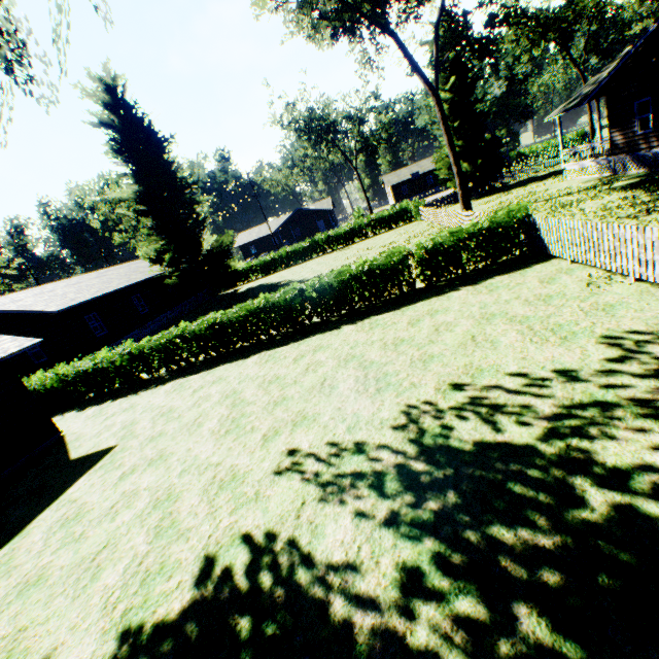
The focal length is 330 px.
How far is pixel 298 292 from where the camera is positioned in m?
13.5

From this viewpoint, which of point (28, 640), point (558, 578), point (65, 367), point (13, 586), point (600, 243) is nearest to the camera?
point (558, 578)

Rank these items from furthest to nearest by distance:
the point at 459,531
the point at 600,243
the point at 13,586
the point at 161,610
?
the point at 600,243 > the point at 13,586 > the point at 161,610 > the point at 459,531

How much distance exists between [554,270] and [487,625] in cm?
1008

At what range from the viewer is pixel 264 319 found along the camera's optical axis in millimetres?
13711

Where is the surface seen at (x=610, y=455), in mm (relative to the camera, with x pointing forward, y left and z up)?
(4242, -3612, -1624)

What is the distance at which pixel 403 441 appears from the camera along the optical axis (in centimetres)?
582

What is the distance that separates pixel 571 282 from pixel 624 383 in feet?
15.8

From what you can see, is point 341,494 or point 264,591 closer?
point 264,591

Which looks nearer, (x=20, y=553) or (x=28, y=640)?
(x=28, y=640)

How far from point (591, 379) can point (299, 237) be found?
213ft

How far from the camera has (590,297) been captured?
800 cm

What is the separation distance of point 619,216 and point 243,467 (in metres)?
15.9

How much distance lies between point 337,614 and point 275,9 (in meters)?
33.2

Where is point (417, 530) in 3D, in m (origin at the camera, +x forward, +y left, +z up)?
(4.25, -1.14, -2.60)

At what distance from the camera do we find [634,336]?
6145mm

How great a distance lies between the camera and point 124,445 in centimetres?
991

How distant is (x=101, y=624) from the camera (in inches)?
184

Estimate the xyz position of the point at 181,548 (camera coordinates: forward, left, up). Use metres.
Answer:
(5.41, 2.43, -3.60)

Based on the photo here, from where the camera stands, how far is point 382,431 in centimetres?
625

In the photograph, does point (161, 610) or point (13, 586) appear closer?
point (161, 610)

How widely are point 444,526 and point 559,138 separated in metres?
29.5

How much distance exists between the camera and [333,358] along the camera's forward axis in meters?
10.2
